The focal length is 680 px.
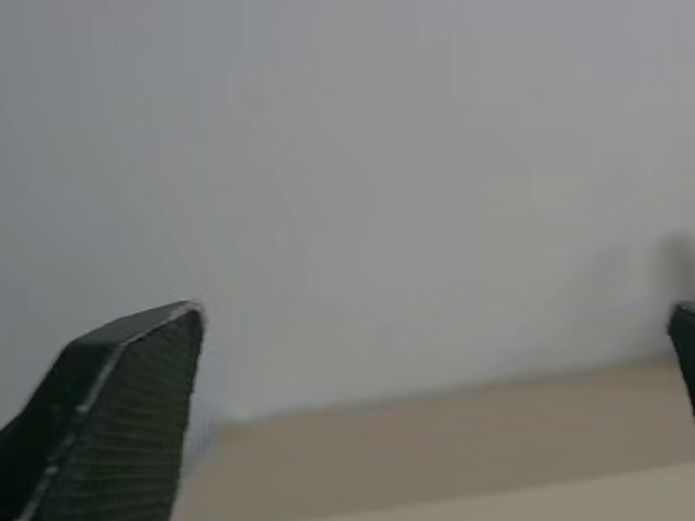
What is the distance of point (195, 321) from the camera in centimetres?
10.2

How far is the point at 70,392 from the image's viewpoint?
2.71 inches

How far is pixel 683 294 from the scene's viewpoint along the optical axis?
595mm

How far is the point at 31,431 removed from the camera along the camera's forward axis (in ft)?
0.212

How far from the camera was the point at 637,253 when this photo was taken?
0.594 m

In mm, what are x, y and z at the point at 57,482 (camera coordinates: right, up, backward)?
(-26, -20, -60)

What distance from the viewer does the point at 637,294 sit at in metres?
0.600

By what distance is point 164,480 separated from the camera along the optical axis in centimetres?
8.8

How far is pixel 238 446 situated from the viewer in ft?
1.919

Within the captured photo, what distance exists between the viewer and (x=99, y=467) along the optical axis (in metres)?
0.068
